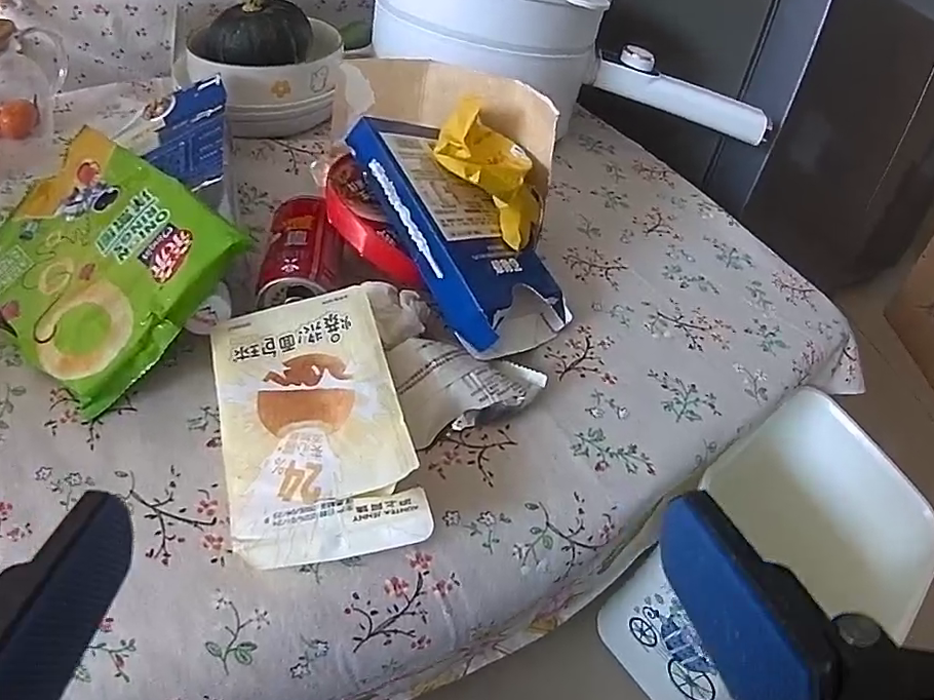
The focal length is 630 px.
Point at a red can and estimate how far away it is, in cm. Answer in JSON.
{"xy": [304, 249], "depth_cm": 37.2}
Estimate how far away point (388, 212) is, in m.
0.40
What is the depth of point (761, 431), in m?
0.51
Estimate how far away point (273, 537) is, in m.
0.27
